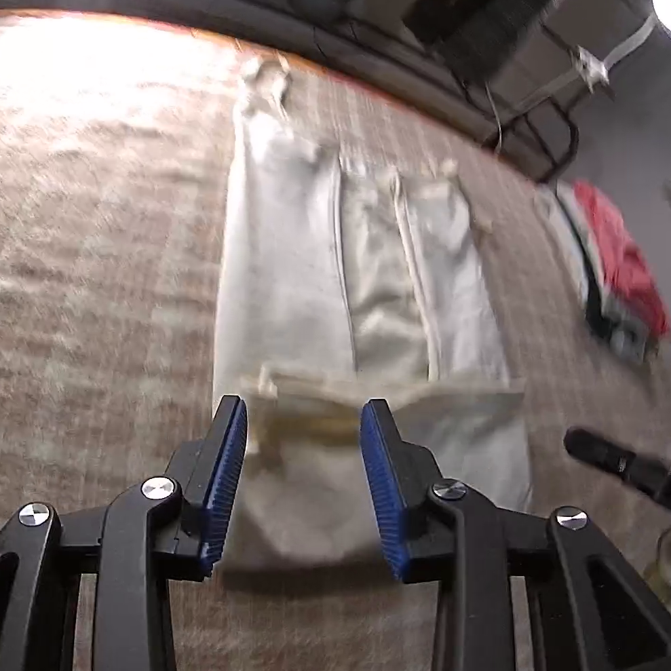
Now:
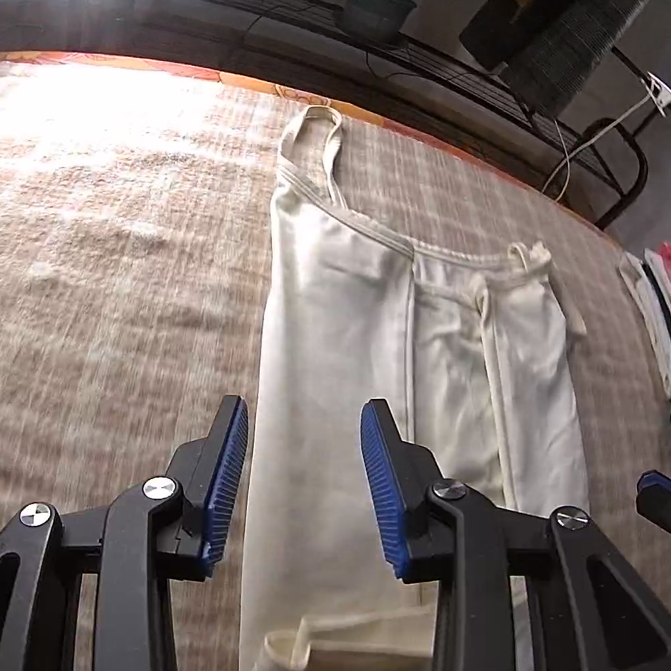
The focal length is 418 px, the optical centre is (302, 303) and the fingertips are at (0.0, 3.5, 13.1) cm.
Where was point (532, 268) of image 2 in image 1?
[440, 175]
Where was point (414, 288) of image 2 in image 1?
[341, 171]
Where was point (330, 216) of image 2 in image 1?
[279, 123]
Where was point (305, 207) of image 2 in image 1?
[260, 115]
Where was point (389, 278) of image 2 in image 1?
[322, 162]
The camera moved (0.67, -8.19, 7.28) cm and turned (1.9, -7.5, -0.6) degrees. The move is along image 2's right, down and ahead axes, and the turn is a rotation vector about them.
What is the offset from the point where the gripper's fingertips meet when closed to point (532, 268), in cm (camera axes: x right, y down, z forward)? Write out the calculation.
Same point in image 1: (440, 175)
Lens distortion: too large to triangulate
Depth by eye ≈ 28.7 cm
Right of the camera ≈ 17.8 cm
Down from the camera ≈ -2.7 cm
Offset = (right, down, depth) - fingertips = (17.8, -2.7, 28.7) - (0.0, 3.5, 13.1) = (17.8, -6.2, 15.6) cm
Between the fingers? no
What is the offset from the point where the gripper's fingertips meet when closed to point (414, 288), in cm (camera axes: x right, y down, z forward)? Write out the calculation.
Same point in image 1: (341, 171)
Lens distortion: small
With the camera's turn undone = (341, 171) rotated by (-1.9, 7.5, 0.6) degrees = (398, 184)
Disparity in y = 184 - 288 = -104 px
Pixels from centre = 184 - 303 = -119 px
Depth = (focal length × move down - pixels from centre × move ahead) / disparity = (418 × (-8.19) - (-119) × 7.28) / (-104) = (-3423.42 - (-866.32)) / (-104) = -2557.1 / (-104) = 24.6 cm
Right of the camera ≈ 6.8 cm
Down from the camera ≈ -1.0 cm
Offset = (right, down, depth) - fingertips = (6.8, -1.0, 24.6) - (0.0, 3.5, 13.1) = (6.8, -4.5, 11.5) cm
Between the fingers? no
